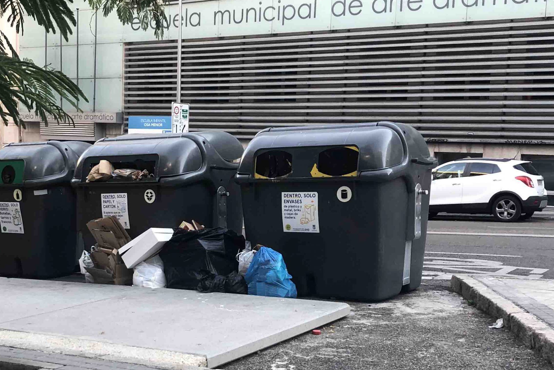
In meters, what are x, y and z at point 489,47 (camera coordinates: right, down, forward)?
(6.24, -4.03, 21.71)

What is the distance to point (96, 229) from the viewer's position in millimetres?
8101

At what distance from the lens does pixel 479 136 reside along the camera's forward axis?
22120mm

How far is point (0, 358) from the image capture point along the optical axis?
4912 millimetres

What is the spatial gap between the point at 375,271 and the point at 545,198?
12.3m

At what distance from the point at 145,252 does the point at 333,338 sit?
2643mm

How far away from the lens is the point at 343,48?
2382 centimetres

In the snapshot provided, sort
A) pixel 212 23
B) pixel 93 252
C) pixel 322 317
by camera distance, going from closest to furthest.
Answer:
pixel 322 317 < pixel 93 252 < pixel 212 23

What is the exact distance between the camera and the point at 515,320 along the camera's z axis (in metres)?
5.72

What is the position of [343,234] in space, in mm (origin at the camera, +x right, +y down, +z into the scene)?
(643, 475, 7122)

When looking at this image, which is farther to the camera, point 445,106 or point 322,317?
point 445,106

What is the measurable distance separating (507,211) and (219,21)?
506 inches

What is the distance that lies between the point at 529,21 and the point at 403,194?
16.0 m

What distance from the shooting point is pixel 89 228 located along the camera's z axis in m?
8.16

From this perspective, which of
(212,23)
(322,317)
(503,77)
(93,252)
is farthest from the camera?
(212,23)

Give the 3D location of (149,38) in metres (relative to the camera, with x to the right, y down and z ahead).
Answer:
(-4.82, -5.56, 27.56)

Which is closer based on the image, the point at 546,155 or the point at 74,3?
the point at 74,3

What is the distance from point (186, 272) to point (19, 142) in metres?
3.54

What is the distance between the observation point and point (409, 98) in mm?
22860

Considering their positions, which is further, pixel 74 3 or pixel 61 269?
pixel 61 269

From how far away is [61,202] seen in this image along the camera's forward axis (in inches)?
353

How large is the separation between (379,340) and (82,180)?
4.38m

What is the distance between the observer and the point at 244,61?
25.6 metres
